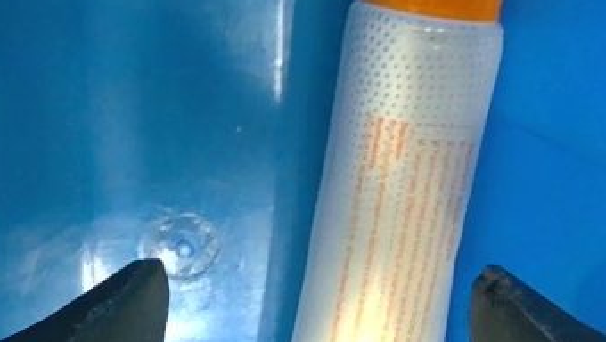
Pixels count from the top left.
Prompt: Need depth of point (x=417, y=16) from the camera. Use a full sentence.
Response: Point (x=417, y=16) is at a depth of 0.147 m.

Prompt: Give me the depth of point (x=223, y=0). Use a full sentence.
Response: Looking through the camera, point (x=223, y=0) is about 0.163 m away.

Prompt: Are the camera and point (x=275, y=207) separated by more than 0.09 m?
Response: yes

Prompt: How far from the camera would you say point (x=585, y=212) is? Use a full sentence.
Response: The estimated depth of point (x=585, y=212) from the camera is 0.136 m.

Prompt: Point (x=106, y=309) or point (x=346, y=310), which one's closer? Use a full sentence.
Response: Checking point (x=346, y=310) against point (x=106, y=309), the one with less depth is point (x=106, y=309).

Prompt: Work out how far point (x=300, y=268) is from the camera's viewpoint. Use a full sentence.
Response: From the look of it, point (x=300, y=268) is 0.185 m from the camera.

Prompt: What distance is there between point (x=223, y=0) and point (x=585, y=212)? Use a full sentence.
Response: Between point (x=223, y=0) and point (x=585, y=212), the distance is 0.084 m.

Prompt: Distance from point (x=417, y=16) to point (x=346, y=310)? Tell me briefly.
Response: Straight-line distance, point (x=346, y=310) to point (x=417, y=16): 0.064 m.

